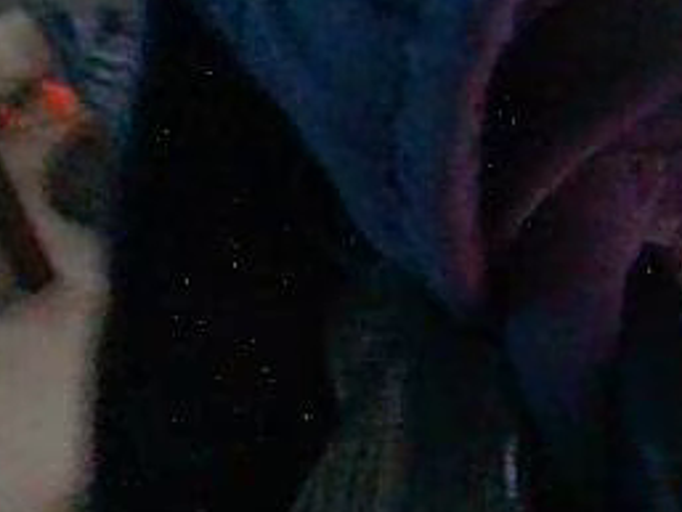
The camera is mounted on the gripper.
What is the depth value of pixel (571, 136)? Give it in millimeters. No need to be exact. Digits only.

68

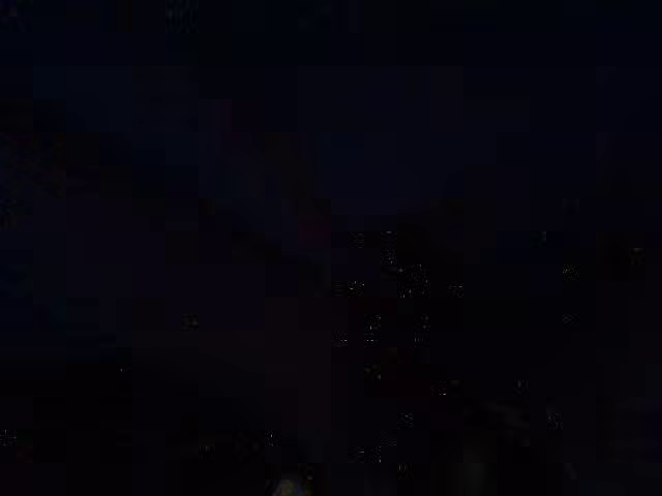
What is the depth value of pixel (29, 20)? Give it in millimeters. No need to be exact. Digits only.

85

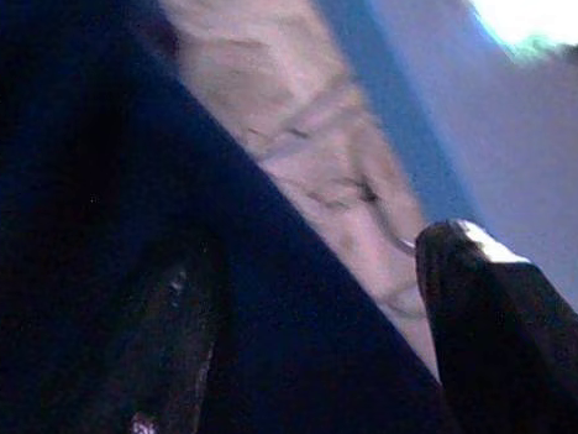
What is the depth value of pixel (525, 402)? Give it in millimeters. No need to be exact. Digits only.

64

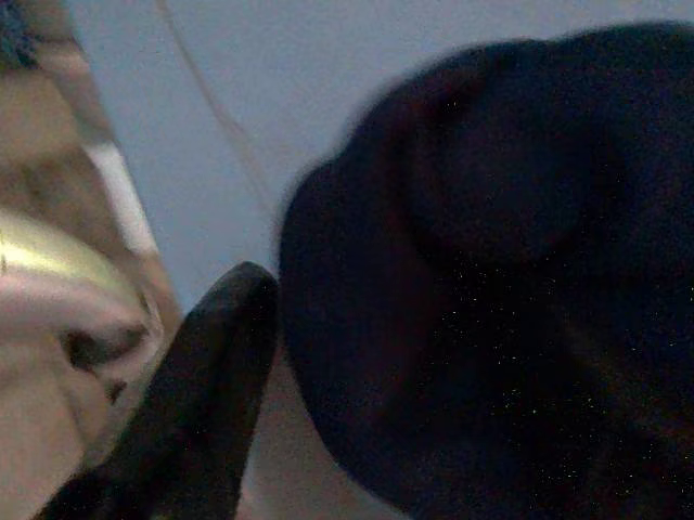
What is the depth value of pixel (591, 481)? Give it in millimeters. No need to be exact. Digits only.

61

